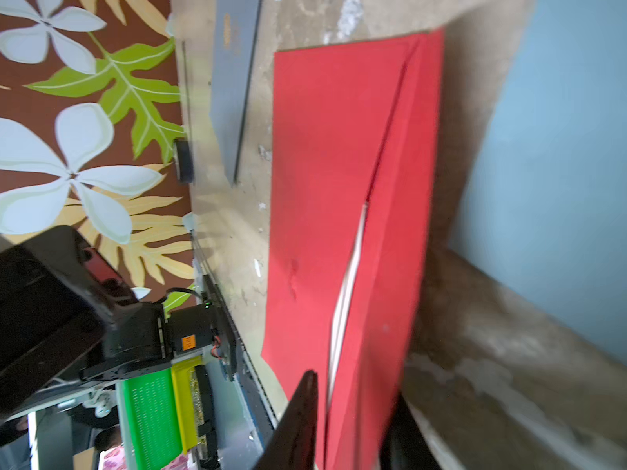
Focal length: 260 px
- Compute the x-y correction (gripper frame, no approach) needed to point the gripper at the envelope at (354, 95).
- 0.1in right / 3.4in up
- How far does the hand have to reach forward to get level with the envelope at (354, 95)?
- 1.9in
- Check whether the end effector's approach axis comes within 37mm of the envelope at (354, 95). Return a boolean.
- False
